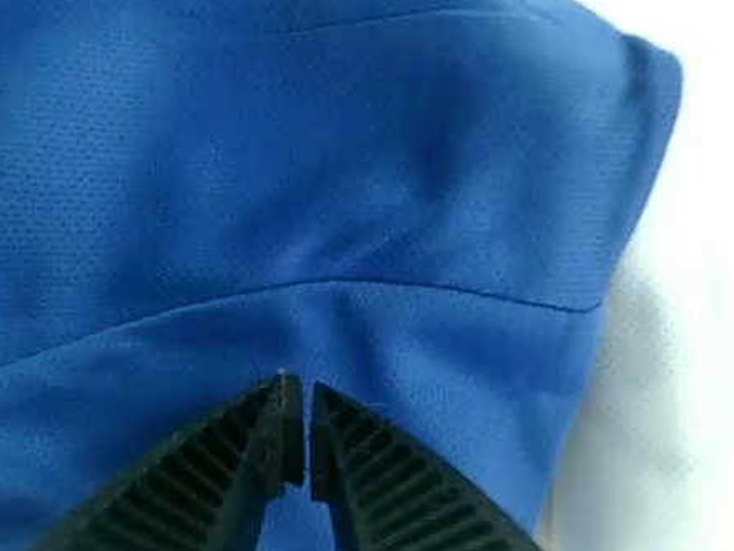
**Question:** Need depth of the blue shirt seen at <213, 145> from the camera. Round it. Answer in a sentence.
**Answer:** The estimated depth of the blue shirt seen at <213, 145> from the camera is 5 inches.

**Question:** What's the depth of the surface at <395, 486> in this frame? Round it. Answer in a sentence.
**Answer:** The z-distance from the camera to the surface at <395, 486> is 4 inches.

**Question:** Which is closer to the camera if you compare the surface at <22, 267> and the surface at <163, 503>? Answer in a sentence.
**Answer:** Depth-wise, of the surface at <22, 267> and the surface at <163, 503>, the nearer is the surface at <163, 503>.

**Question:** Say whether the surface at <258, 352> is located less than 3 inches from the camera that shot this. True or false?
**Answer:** false

